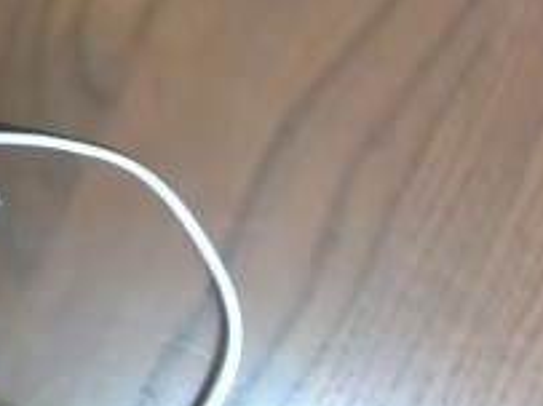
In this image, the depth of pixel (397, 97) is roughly 0.288 metres.
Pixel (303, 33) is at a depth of 0.275 metres.
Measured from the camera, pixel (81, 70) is 0.250 metres away.
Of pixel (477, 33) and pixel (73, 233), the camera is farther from pixel (477, 33).
